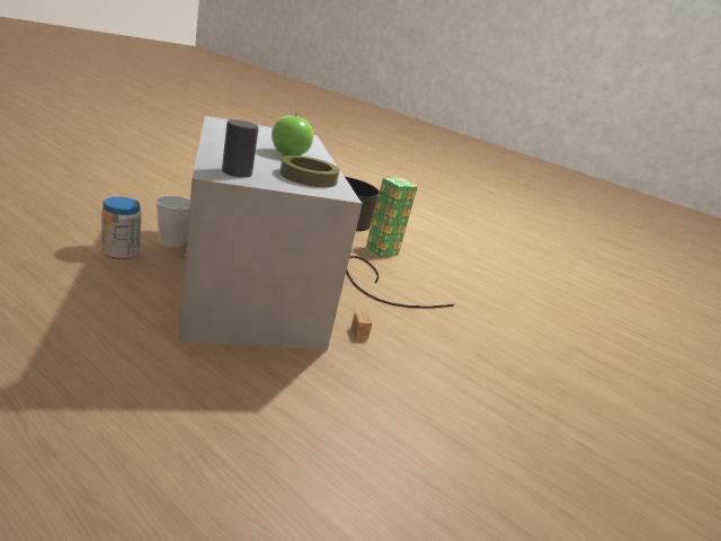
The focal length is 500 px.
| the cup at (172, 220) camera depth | 45.2 inches |
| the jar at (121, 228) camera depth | 41.2 inches |
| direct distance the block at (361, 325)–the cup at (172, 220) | 19.9 inches |
